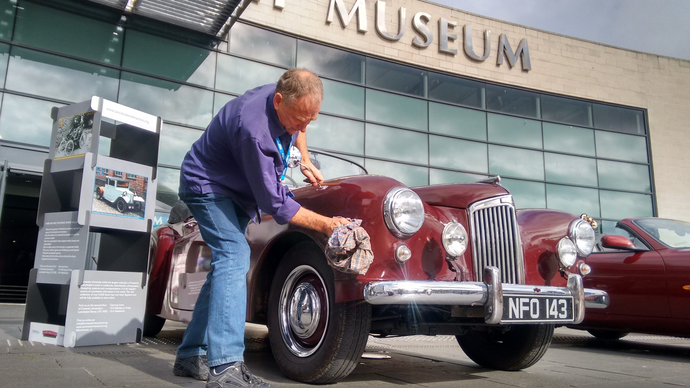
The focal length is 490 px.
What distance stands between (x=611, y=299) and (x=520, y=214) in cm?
247

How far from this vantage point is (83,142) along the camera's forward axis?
13.2ft

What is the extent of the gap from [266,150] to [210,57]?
1084 centimetres

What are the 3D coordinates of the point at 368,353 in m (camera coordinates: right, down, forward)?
(0.19, 1.26, 3.90)

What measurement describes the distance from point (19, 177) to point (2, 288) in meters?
2.47

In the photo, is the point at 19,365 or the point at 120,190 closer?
the point at 19,365

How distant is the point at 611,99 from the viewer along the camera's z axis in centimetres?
1694

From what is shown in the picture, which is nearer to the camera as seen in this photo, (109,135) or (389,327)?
(389,327)

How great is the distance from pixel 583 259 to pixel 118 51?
10943 millimetres

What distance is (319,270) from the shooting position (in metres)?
2.50

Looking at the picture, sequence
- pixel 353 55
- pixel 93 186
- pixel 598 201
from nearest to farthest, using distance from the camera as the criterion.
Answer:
pixel 93 186 → pixel 353 55 → pixel 598 201

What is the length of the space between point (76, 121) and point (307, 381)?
3.08m

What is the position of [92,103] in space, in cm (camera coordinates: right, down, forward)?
(-204, -73, 399)

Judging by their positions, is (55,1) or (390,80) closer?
(55,1)

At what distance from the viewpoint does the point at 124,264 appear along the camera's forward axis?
167 inches

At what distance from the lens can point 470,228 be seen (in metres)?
2.76

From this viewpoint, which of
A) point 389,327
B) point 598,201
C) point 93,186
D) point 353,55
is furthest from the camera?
point 598,201

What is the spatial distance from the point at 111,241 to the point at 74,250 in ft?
1.35

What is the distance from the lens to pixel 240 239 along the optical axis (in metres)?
2.36

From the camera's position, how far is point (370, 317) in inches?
93.5

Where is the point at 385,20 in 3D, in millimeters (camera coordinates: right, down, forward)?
(1155, -4900, 13984)

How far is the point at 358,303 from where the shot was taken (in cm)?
233

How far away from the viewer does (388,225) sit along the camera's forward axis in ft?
7.82
